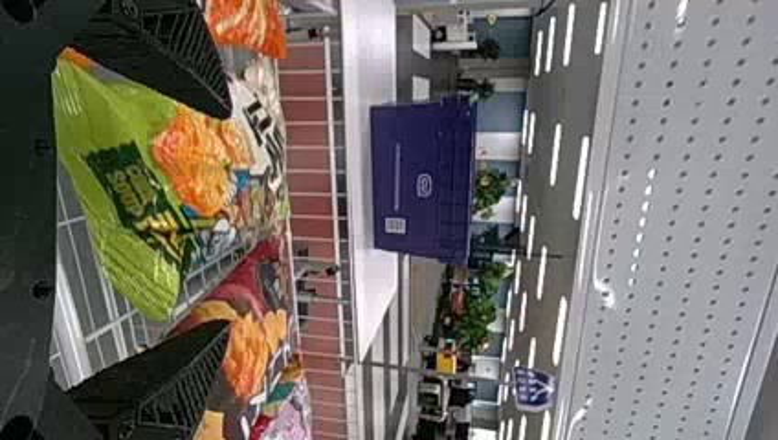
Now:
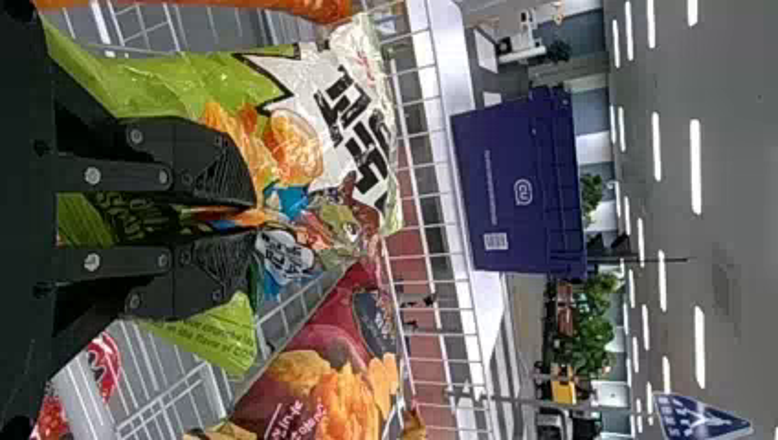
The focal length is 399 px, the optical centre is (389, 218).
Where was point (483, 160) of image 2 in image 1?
[394, 151]
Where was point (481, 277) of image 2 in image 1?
[378, 255]
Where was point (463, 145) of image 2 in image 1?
[378, 136]
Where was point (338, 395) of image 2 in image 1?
[240, 333]
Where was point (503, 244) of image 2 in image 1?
[401, 229]
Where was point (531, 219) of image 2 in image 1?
[427, 209]
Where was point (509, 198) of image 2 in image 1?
[411, 189]
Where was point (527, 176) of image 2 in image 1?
[429, 172]
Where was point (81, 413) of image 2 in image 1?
[65, 328]
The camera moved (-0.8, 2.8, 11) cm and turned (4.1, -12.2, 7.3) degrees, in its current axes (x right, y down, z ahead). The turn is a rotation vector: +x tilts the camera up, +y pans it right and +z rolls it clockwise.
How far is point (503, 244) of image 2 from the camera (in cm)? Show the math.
In image 1: (401, 229)
Lens distortion: small
Corrected for the turn = (401, 229) rotated by (-4.1, 12.2, -7.3) degrees = (491, 251)
Shift in x = 491 − 503 = -12 px
Pixels from centre = 491 − 389 = 102 px
Depth = (focal length × move right − pixels from centre × move ahead) / shift = (399 × (-0.8) − 102 × 11) / (-12) = (-319.2 − 1122) / (-12) = -1441.2 / (-12) = 120.1 cm
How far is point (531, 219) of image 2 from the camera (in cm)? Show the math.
In image 1: (427, 209)
Lens distortion: small
Corrected for the turn = (427, 209) rotated by (-4.1, 12.2, -7.3) degrees = (516, 227)
Shift in x = 516 − 531 = -15 px
Pixels from centre = 516 − 389 = 127 px
Depth = (focal length × move right − pixels from centre × move ahead) / shift = (399 × (-0.8) − 127 × 11) / (-15) = (-319.2 − 1397) / (-15) = -1716.2 / (-15) = 114.4 cm
